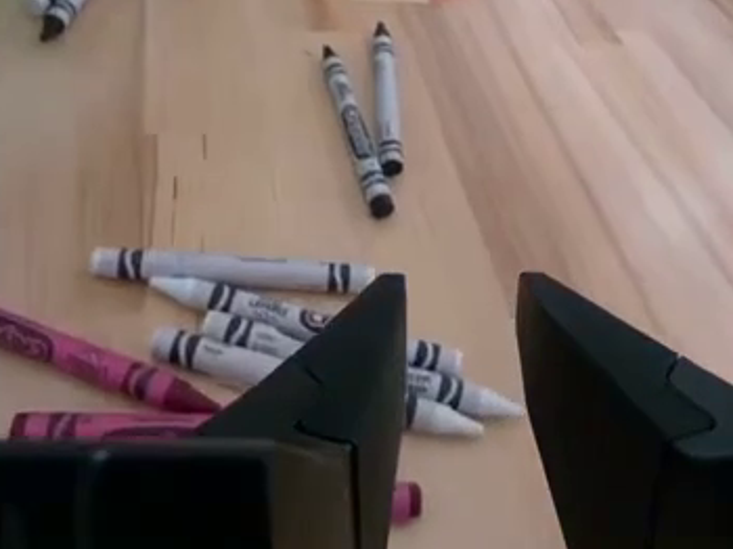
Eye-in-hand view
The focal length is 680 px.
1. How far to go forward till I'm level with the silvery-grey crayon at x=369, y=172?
about 12.8 cm
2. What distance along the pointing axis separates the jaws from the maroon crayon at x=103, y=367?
about 4.8 cm
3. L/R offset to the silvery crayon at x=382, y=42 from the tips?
left by 2.1 cm
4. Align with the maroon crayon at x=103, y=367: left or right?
left
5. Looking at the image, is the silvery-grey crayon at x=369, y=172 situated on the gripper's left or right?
left
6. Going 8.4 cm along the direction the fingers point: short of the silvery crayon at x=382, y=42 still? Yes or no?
yes
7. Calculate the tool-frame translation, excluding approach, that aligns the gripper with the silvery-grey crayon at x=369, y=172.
left by 2.3 cm and down by 2.6 cm
